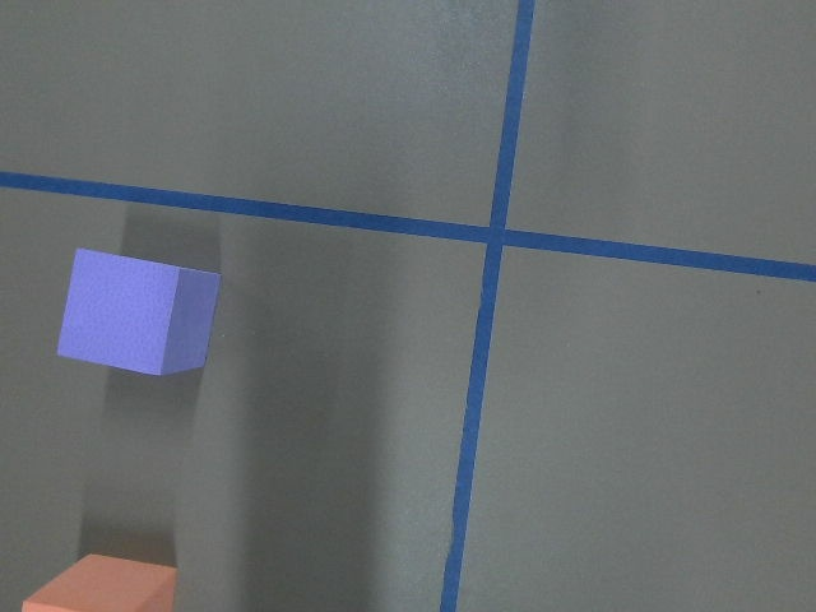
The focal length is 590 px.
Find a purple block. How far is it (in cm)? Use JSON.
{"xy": [140, 315], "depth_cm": 32.2}
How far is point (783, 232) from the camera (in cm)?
36.1
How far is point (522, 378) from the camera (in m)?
0.371
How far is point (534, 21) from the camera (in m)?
0.369
